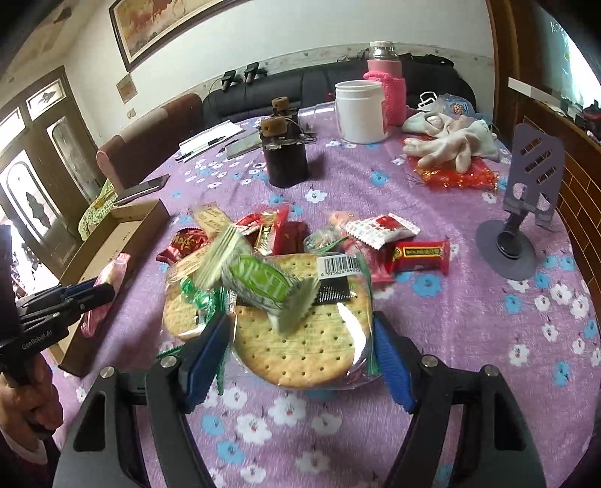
<question>Distance from camera to the cracker pack at pixel <297, 349>: does it exceed 80 millimetres?
A) No
B) Yes</question>
<answer>B</answer>
<question>Who's farther from the camera here, the point at <254, 104> or the point at <432, 113>?
A) the point at <432, 113>
B) the point at <254, 104></question>
<answer>B</answer>
<question>Not the pixel distance, the real one: how far is the point at <482, 240> from the blurred green packet at pixel <263, 285>?
A) 217 millimetres
B) 113 millimetres
C) 416 millimetres
D) 798 millimetres</question>
<answer>A</answer>
